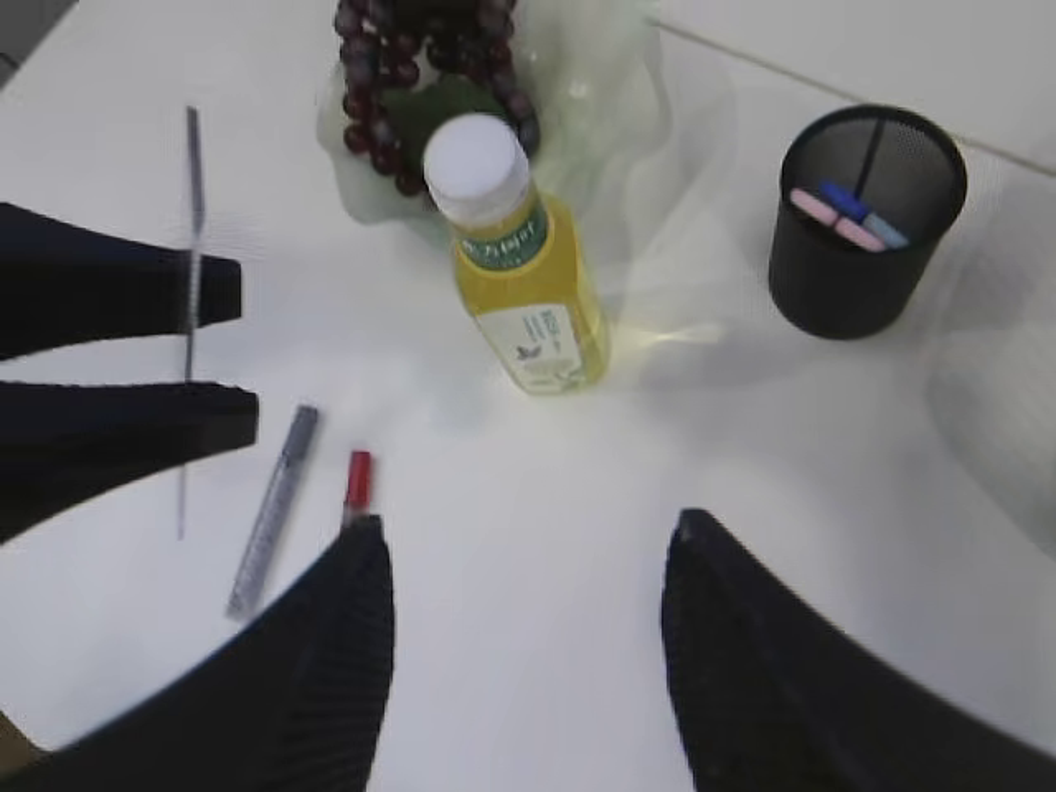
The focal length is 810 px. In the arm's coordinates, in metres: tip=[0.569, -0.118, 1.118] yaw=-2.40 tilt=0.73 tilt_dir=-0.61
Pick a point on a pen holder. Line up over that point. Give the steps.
Pen holder: pixel (896, 164)
Going straight down, the gripper lands at: (633, 582)
Gap right in the image ≈ 0.148 m
Gap up in the image ≈ 0.206 m
Image right, in the arm's axes = (cos(yaw), sin(yaw)) = (cos(-2.40), sin(-2.40)) = (-0.737, -0.675)
Image up, in the arm's axes = (-sin(yaw), cos(yaw)) = (0.675, -0.737)
Move = gap right × image right + gap up × image up = 0.148 × (-0.737, -0.675) + 0.206 × (0.675, -0.737) = (0.030, -0.252) m
New position = tip + move = (0.569, -0.118) + (0.030, -0.252) = (0.599, -0.370) m
Distance to move = √(0.030² + (-0.252)²) = 0.254 m
Already lined up (within 0.02 m)? 0.254 ≥ 0.02, so no
